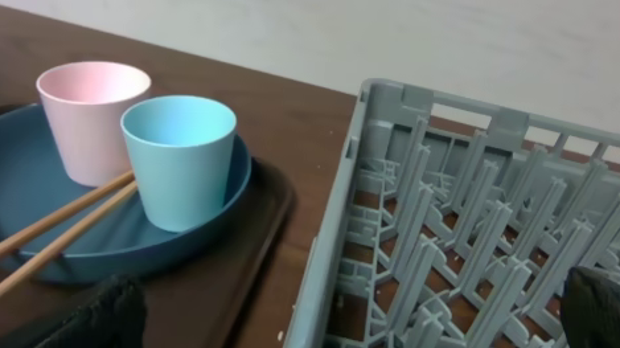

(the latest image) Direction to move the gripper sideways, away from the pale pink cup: right.
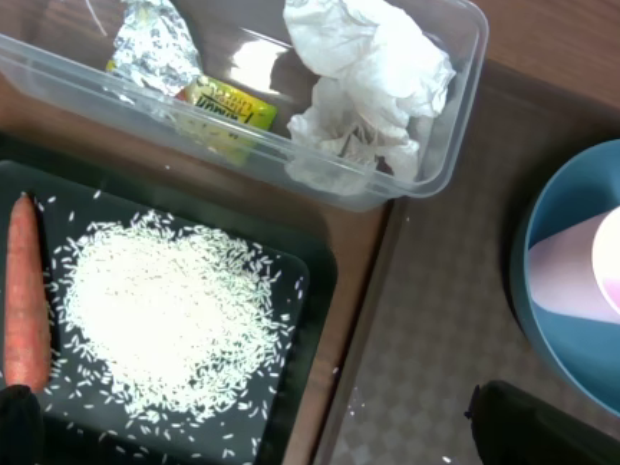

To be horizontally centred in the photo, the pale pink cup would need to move left.
